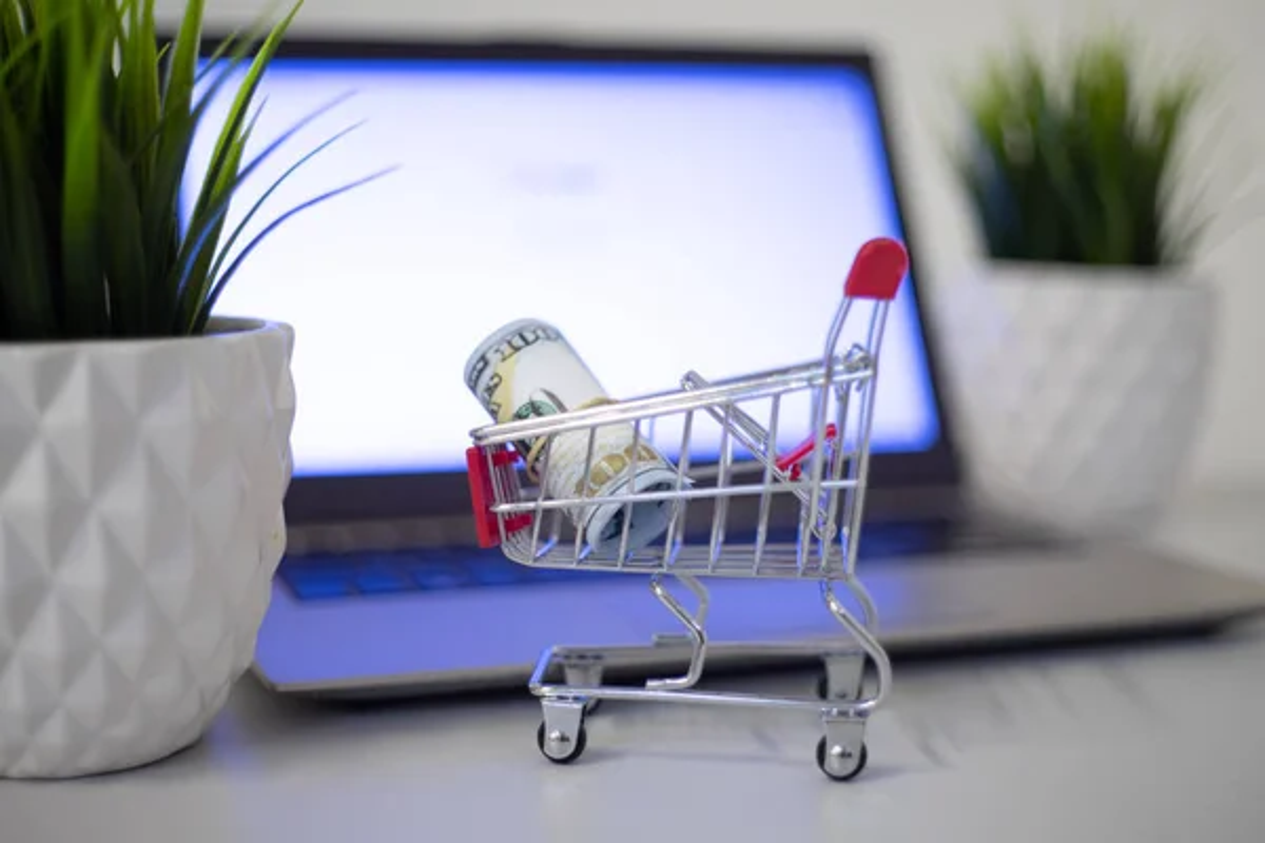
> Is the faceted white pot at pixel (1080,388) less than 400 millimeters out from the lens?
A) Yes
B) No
B
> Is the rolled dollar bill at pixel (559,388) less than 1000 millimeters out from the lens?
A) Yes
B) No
A
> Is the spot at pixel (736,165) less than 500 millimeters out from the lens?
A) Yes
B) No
B
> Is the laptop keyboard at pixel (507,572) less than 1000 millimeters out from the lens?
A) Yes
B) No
A
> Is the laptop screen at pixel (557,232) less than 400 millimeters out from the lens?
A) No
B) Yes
A
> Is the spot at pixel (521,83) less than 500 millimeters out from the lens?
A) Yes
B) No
B
